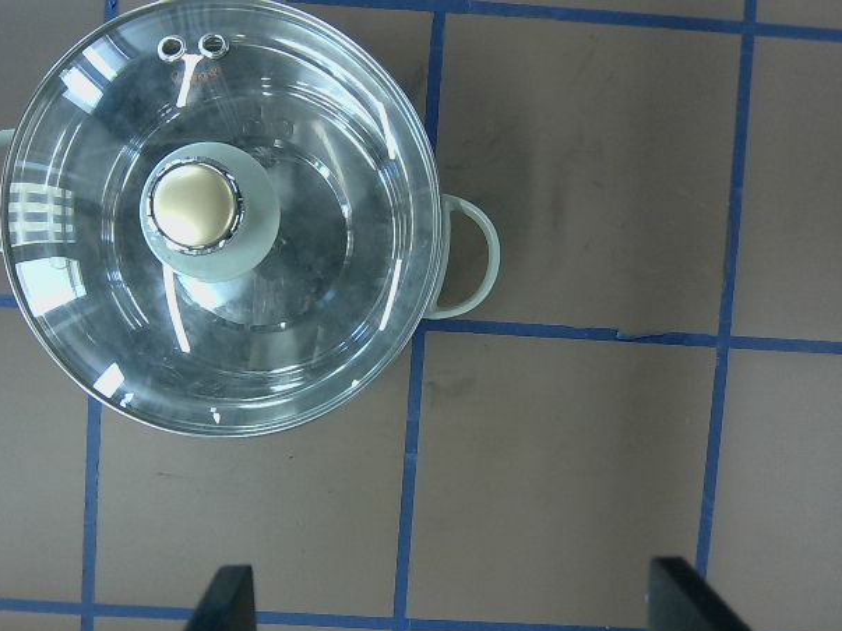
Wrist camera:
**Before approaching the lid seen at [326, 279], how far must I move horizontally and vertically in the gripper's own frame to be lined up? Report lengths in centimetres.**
Move the gripper 6.4 centimetres to the left and 6.9 centimetres up.

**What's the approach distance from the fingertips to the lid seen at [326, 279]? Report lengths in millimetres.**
The lid seen at [326, 279] is 298 millimetres ahead.

